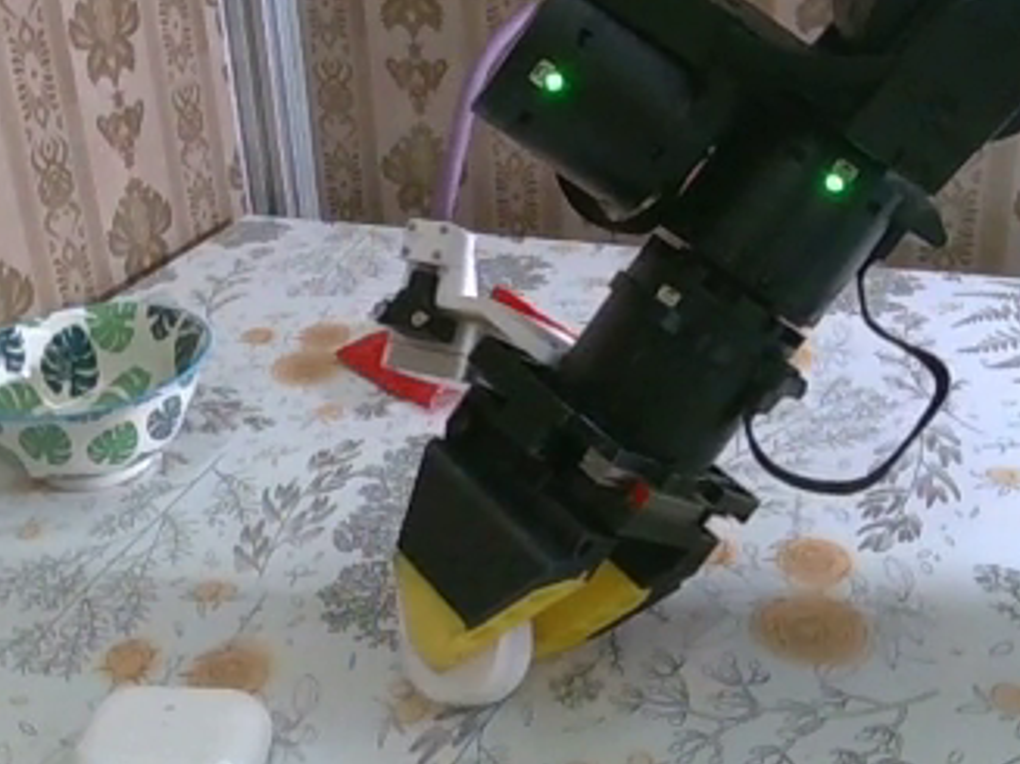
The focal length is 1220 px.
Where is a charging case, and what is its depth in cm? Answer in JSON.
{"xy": [160, 753], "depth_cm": 36.4}
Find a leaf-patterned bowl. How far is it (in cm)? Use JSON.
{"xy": [63, 378], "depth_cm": 60.0}
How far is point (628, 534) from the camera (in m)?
0.36
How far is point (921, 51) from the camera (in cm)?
30.9
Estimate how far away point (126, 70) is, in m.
0.79
